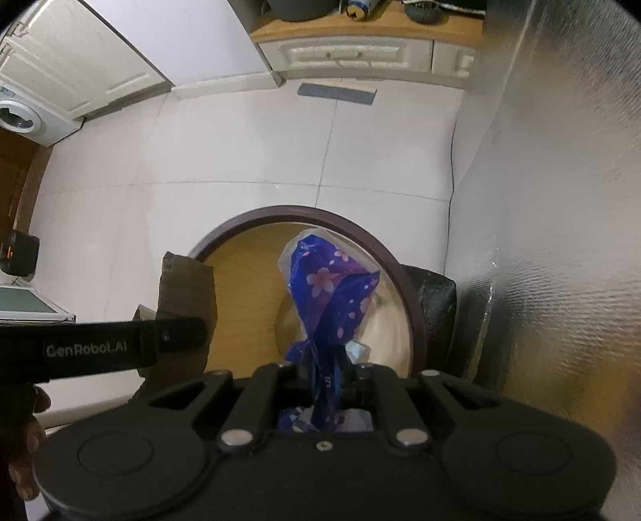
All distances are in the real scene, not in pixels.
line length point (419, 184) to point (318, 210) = 57.9 cm
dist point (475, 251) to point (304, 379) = 42.0 cm
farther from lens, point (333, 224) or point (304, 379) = point (333, 224)
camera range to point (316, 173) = 80.2 cm
